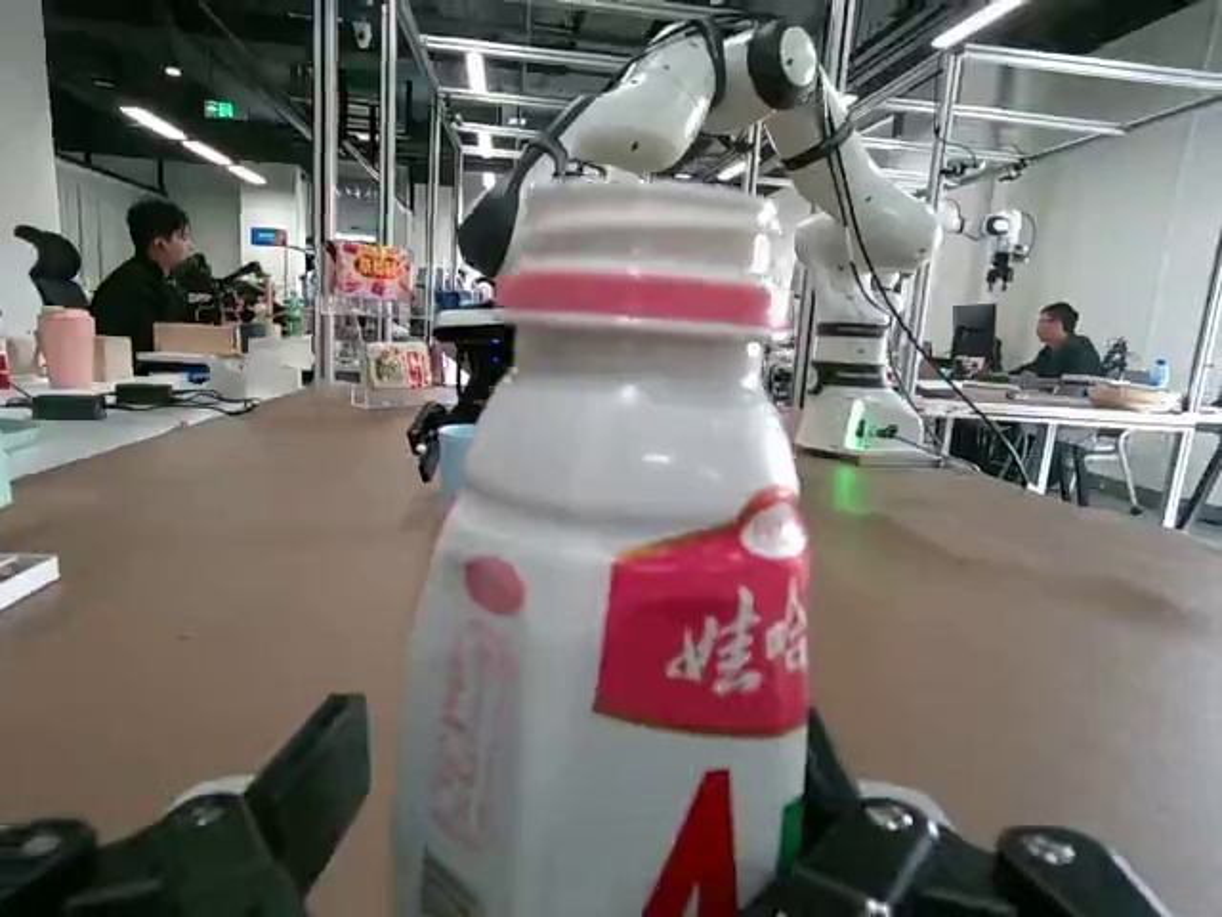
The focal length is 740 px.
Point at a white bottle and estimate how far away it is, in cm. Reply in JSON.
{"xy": [604, 711], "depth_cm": 8.5}
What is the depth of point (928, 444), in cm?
120.0
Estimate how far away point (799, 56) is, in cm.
87.0
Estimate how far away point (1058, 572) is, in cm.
61.8
